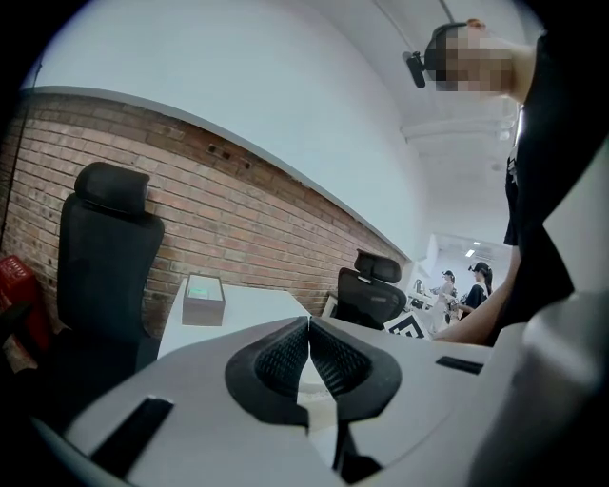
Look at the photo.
Which is nearest the camera out of the spot at [433, 281] and the spot at [378, 288]?
=> spot at [378, 288]
the camera and the spot at [405, 287] less than 1 meter apart? Yes or no?
=> no
Depth estimate for the spot at [421, 145], please. I need it in m.
=> 1.63
Taking depth into account, what's the distance between the spot at [405, 287] and the spot at [263, 293]? I need it in m.
=> 2.80
